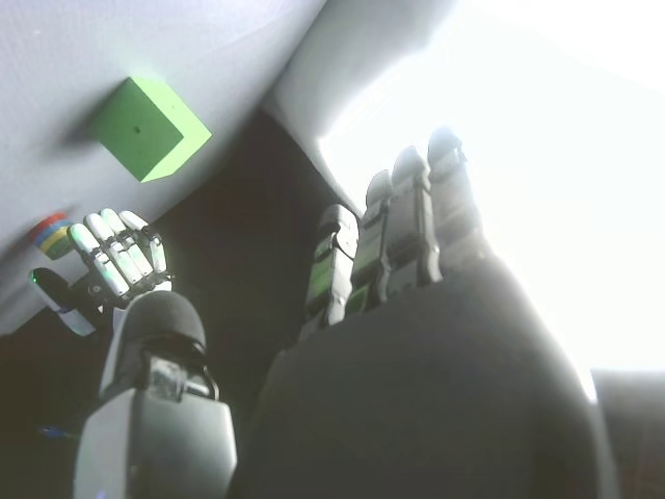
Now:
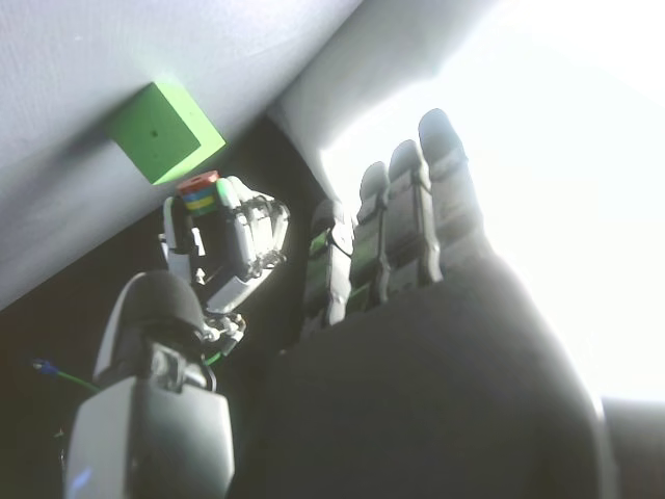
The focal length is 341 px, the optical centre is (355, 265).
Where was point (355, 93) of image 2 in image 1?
[346, 75]
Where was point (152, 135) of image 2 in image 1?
[135, 132]
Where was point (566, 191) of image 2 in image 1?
[572, 159]
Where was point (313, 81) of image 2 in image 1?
[302, 67]
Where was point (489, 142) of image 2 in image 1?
[488, 114]
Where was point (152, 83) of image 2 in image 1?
[128, 78]
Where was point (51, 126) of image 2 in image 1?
[29, 128]
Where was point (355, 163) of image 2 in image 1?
[353, 149]
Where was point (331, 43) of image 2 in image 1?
[317, 25]
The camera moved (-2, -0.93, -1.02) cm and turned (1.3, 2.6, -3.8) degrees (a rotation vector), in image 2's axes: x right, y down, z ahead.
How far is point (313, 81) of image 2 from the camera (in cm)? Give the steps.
Same point in image 1: (302, 67)
Lens distortion: small
With the camera's turn undone = (302, 67) rotated by (-1.3, -2.6, 3.8) degrees = (300, 72)
Parallax in x = 300 - 313 = -13 px
Pixels from centre = 300 - 355 = -55 px
Depth = (focal length * move right - pixels from centre * move ahead) / parallax = (341 * (-2) - (-55) * (-1.02)) / (-13) = (-682 - 56.1) / (-13) = -738.1 / (-13) = 56.8 cm
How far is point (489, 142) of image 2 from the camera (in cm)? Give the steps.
Same point in image 1: (488, 114)
Lens distortion: small
With the camera's turn undone = (488, 114) rotated by (-1.3, -2.6, 3.8) degrees = (478, 134)
Parallax in x = 478 - 489 = -11 px
Pixels from centre = 478 - 355 = 123 px
Depth = (focal length * move right - pixels from centre * move ahead) / parallax = (341 * (-2) - 123 * (-1.02)) / (-11) = (-682 - (-125.46)) / (-11) = -556.54 / (-11) = 50.6 cm
